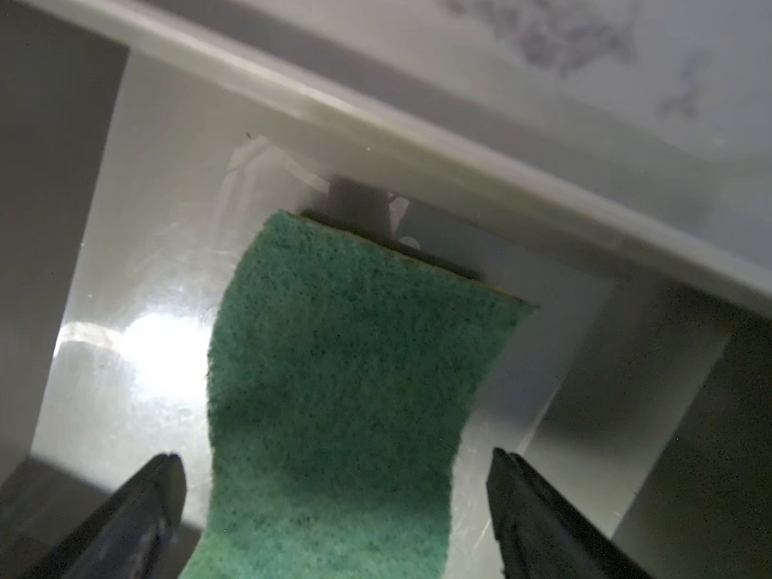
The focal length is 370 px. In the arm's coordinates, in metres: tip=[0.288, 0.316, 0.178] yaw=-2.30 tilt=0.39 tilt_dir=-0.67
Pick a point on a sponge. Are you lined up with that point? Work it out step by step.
Sponge: pixel (357, 342)
Where the gripper would land: (333, 480)
Error right in the picture ≈ 0.006 m
Error up in the picture ≈ 0.035 m
Picture right, in the arm's axes = (cos(yaw), sin(yaw)) = (cos(-2.30), sin(-2.30)) = (-0.666, -0.746)
Picture up, in the arm's axes = (-sin(yaw), cos(yaw)) = (0.746, -0.666)
Move = error right × picture right + error up × picture up = 0.006 × (-0.666, -0.746) + 0.035 × (0.746, -0.666) = (0.022, -0.028) m
Goal = tip + move = (0.288, 0.316) + (0.022, -0.028) = (0.310, 0.288) m
Distance to move = √(0.022² + (-0.028)²) = 0.036 m
Lined up (within 0.02 m)? 0.036 ≥ 0.02, so no
